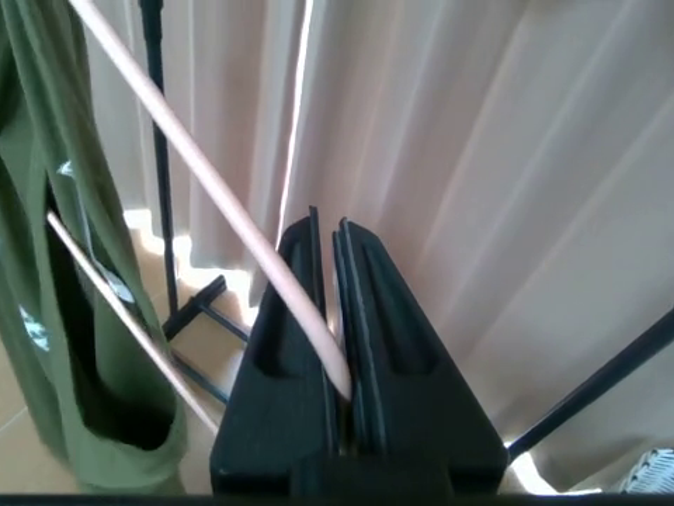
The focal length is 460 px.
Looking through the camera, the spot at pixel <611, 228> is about 668 millimeters away.
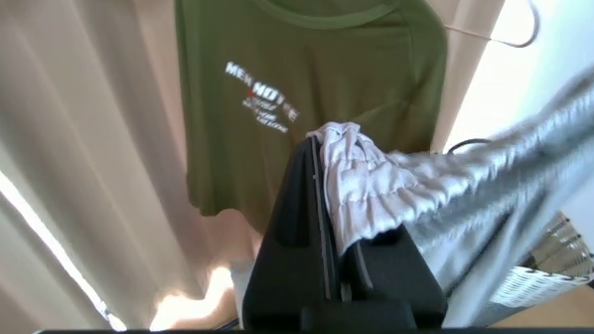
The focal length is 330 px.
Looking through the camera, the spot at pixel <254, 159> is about 559 millimeters away.
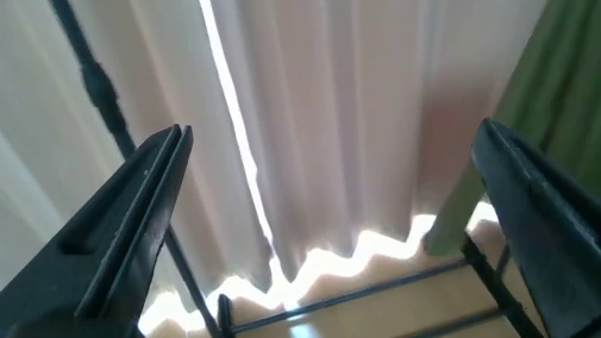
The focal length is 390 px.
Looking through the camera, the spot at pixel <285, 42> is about 709 millimeters away.
